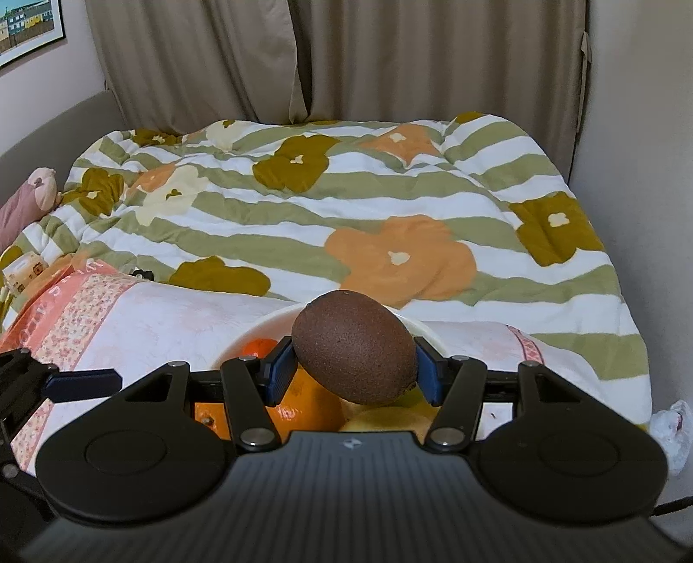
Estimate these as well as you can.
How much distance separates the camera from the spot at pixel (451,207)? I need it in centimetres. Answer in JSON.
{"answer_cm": 64.2}
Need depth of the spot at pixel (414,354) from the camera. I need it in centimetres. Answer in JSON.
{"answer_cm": 12.4}
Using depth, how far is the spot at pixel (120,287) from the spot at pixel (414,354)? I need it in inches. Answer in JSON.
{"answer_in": 15.4}
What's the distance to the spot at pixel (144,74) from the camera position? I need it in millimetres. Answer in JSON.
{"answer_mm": 1096}
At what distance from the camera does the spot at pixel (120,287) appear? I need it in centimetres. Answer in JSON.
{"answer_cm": 34.3}
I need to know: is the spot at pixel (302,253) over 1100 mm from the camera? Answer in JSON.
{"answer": false}
